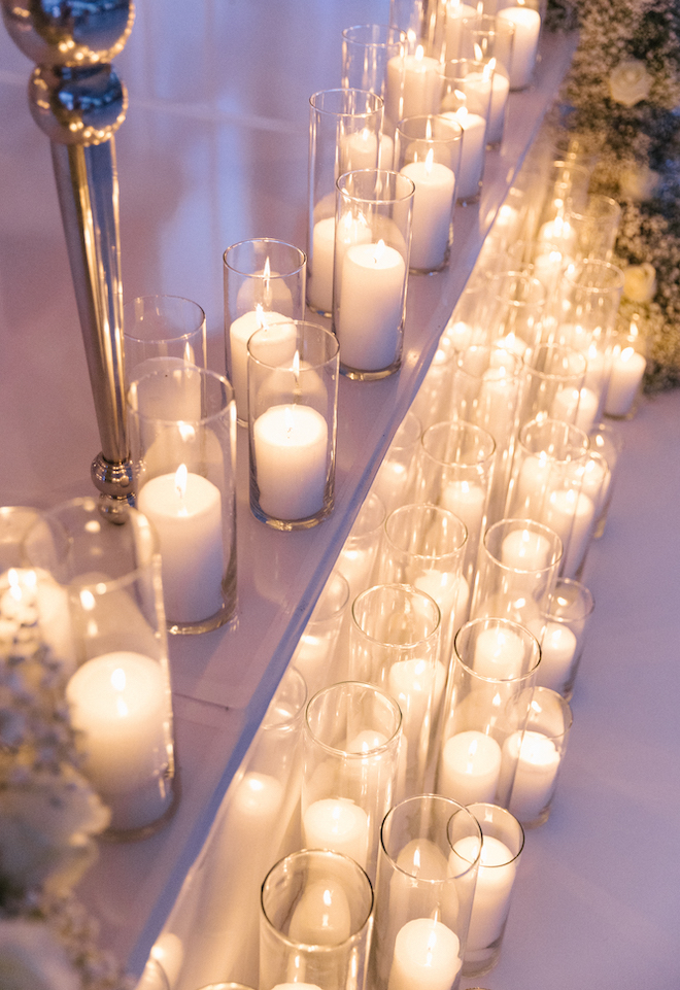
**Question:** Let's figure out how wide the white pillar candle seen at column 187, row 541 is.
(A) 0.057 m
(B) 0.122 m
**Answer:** A

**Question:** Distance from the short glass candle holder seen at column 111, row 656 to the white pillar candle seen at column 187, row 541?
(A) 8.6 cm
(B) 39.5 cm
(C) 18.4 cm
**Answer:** C

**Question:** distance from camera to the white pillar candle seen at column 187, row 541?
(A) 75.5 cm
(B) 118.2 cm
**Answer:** B

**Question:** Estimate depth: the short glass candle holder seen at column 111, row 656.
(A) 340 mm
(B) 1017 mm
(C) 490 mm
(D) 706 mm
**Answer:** B

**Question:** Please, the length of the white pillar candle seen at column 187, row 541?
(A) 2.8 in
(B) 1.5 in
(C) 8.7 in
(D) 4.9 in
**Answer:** D

